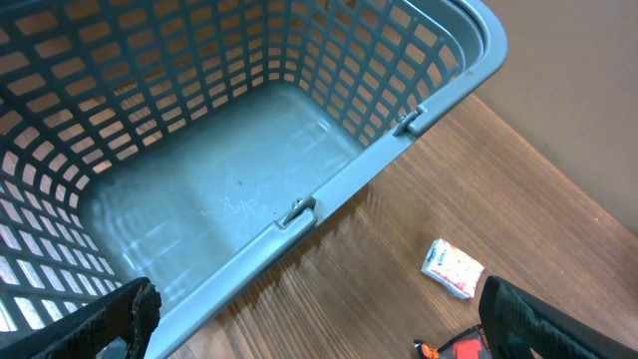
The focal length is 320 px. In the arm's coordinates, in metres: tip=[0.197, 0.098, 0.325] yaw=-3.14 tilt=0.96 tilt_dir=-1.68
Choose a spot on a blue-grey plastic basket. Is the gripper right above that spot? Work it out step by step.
Blue-grey plastic basket: at (204, 114)
Spot straight below the gripper: (273, 340)
Offset right in the image ≈ -0.125 m
Offset up in the image ≈ 0.293 m
Image right, in the arm's axes = (cos(yaw), sin(yaw)) = (cos(-3.14), sin(-3.14)) = (-1.000, -0.002)
Image up, in the arm's axes = (-sin(yaw), cos(yaw)) = (0.002, -1.000)
Move = offset right × image right + offset up × image up = -0.125 × (-1.000, -0.002) + 0.293 × (0.002, -1.000) = (0.126, -0.293) m
Goal = tip + move = (0.197, 0.098) + (0.126, -0.293) = (0.323, -0.195) m
Length of the move = √(0.126² + (-0.293)²) = 0.319 m
Lined up (within 0.02 m)? 0.319 ≥ 0.02, so no
